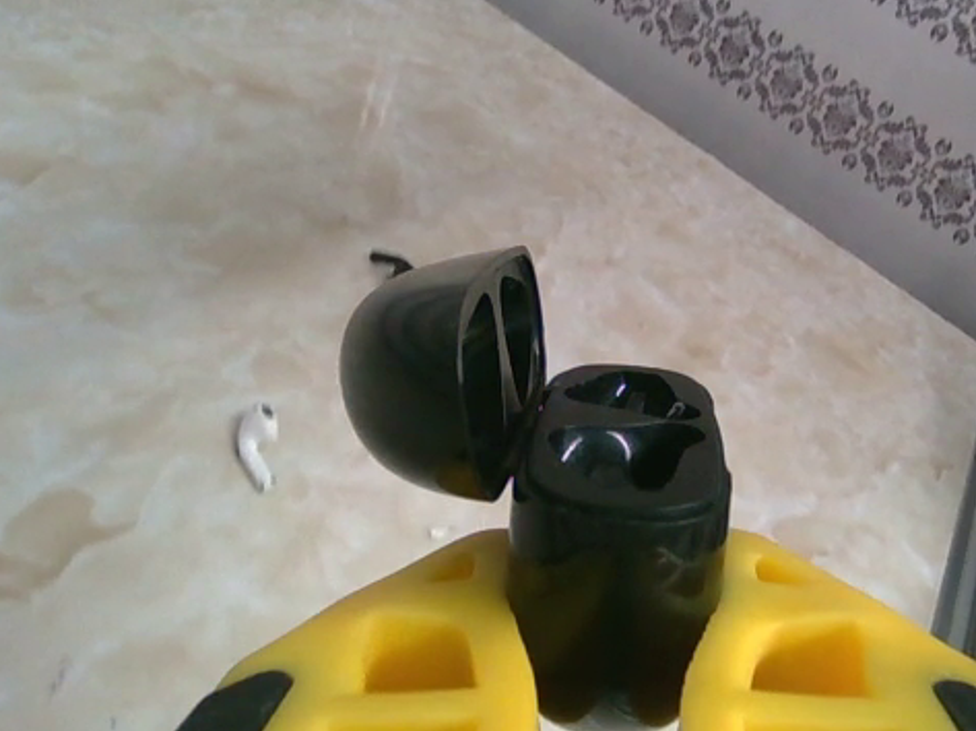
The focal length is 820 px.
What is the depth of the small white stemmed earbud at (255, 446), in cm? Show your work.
Real size ≈ 3.1 cm
Edge pixels: (255, 403), (255, 486)
Size in the image = 486 - 403 = 83 px
Distance from the camera = focal length · real size / size in the image = 820 · 3.1 / 83 = 30.6 cm
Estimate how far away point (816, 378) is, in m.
0.519
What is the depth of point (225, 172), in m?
0.426
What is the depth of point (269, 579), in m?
0.272
